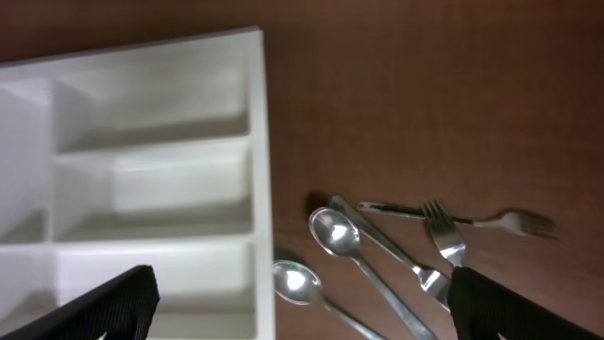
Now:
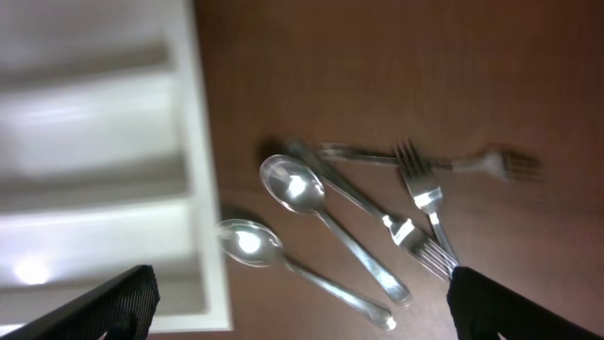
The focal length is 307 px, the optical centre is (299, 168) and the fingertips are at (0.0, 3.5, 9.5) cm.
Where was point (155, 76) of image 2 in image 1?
[232, 138]
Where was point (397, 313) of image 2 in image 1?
out of view
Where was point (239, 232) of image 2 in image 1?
[287, 272]
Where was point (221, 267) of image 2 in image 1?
[272, 300]
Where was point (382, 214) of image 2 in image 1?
[412, 263]
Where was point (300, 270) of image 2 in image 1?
[336, 310]
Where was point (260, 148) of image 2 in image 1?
[309, 201]
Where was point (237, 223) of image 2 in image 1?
[286, 263]
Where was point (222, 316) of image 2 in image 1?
out of view
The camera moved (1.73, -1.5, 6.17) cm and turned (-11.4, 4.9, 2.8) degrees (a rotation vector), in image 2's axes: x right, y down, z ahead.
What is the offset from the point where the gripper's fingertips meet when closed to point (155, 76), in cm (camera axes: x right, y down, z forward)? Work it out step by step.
In image 1: (232, 138)
Lens distortion: small
Corrected for the turn = (232, 138) rotated by (11.4, -4.9, -2.8) degrees = (197, 77)
Parallax in x = 197 − 155 = 42 px
Pixels from centre = 197 − 299 = -102 px
Depth = (focal length × move right − pixels from centre × move ahead) / parallax = (307 × 1.73 − (-102) × 6.17) / 42 = (531.11 − (-629.34)) / 42 = 1160.45 / 42 = 27.6 cm
Right of the camera ≈ -13.1 cm
Down from the camera ≈ -8.3 cm
From the fingertips = (right, down, depth) − fingertips = (-13.1, -8.3, 27.6) − (0.0, 3.5, 9.5) = (-13.1, -11.8, 18.1) cm
Between the fingers? no
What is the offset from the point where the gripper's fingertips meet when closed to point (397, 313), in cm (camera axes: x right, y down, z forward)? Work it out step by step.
In image 1: out of view, so can't triangulate
Depth ≈ 30.1 cm
Right of the camera = (x − centre x) × depth / focal length = (397 − 299) × 30.1 / 307 = 9.6 cm
Down from the camera = (y − centre y) × depth / focal length = (313 − 168) × 30.1 / 307 = 14.2 cm
From the fingertips = (right, down, depth) − fingertips = (9.6, 14.2, 30.1) − (0.0, 3.5, 9.5) = (9.6, 10.7, 20.6) cm
Between the fingers? no
